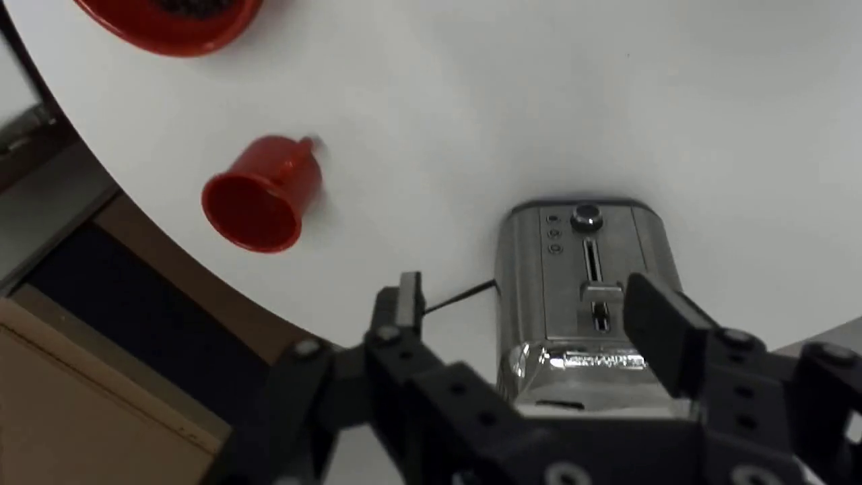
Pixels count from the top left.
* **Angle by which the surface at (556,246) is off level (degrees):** 81
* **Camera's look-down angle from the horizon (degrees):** 49
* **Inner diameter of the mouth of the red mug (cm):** 8.1
